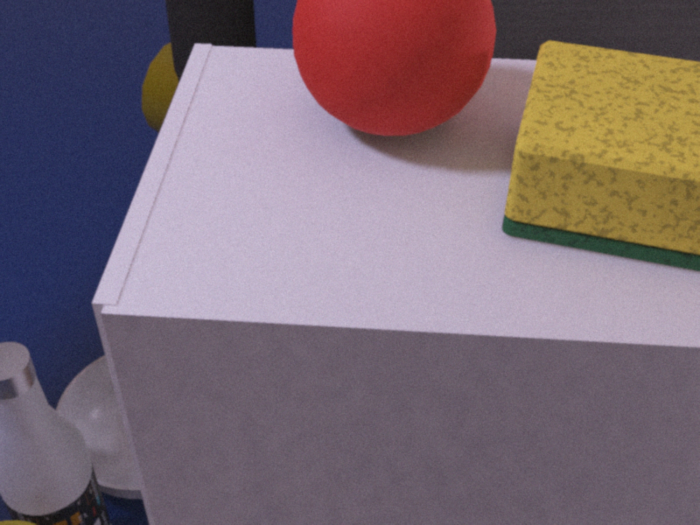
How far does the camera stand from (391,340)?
0.877 ft

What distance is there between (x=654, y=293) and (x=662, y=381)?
27 mm

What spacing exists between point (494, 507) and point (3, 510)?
20.27 inches

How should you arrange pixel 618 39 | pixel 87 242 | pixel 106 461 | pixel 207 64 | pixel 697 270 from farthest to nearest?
1. pixel 87 242
2. pixel 106 461
3. pixel 618 39
4. pixel 207 64
5. pixel 697 270

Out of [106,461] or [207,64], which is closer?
[207,64]

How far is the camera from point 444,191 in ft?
1.03

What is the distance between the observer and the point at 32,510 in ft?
1.87

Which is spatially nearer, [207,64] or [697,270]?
[697,270]

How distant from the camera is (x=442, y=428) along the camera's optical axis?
294 mm

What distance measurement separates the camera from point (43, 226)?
0.96m

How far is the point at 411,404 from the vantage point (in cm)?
28.7

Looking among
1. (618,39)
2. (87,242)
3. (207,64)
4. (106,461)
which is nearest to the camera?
(207,64)

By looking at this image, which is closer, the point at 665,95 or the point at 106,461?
the point at 665,95

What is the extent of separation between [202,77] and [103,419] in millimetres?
466

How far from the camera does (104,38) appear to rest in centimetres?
127.1

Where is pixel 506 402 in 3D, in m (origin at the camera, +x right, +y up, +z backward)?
(0.050, -0.045, -0.283)

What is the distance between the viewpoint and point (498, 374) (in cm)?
27.5

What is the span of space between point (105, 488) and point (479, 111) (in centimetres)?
45.5

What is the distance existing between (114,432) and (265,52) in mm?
470

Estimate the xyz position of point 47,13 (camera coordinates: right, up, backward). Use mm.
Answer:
(-451, 372, -1324)

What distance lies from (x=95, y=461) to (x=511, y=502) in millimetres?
491

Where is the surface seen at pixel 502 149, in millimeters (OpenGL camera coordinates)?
(57, 43, -333)

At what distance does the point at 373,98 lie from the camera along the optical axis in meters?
0.30
